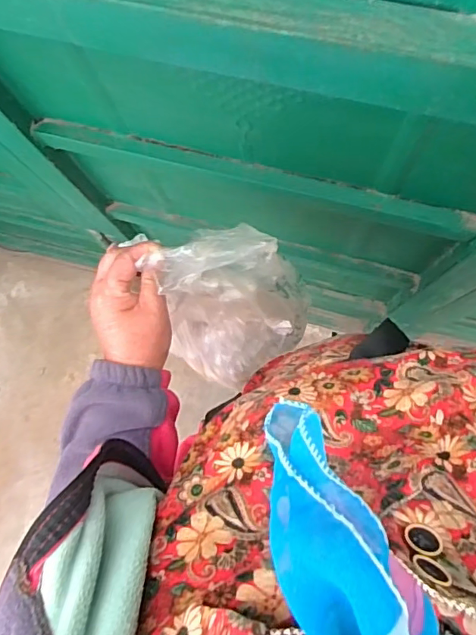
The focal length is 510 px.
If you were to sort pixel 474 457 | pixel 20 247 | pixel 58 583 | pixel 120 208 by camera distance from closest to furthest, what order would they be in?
pixel 58 583 < pixel 474 457 < pixel 120 208 < pixel 20 247

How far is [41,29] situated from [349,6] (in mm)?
230

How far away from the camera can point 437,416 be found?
0.28 metres

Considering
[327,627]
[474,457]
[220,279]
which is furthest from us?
[220,279]

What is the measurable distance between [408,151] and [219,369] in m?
0.31

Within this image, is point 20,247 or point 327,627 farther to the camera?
point 20,247

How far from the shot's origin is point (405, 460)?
0.25 meters

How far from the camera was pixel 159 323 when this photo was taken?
17.50 inches

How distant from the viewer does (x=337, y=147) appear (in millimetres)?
524

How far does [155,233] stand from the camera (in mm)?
1032

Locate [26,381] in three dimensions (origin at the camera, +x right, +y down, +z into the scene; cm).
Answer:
(-64.8, 19.6, 154.6)

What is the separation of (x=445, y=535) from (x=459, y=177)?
41.3 cm

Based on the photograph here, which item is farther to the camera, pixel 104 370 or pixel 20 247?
pixel 20 247

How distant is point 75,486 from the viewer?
0.842 ft

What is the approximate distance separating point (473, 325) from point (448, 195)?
0.62 meters

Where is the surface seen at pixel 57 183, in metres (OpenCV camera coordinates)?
(-0.294, -0.219, 0.826)

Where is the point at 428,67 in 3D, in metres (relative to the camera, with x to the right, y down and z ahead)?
(0.119, -0.156, 0.315)

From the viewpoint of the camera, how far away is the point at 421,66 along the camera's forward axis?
1.037ft

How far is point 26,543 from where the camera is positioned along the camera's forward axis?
0.23 metres

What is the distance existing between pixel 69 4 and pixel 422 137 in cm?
31.1

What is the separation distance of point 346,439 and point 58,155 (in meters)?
0.62

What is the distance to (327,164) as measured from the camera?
57.4 cm

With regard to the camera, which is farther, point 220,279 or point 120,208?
point 120,208
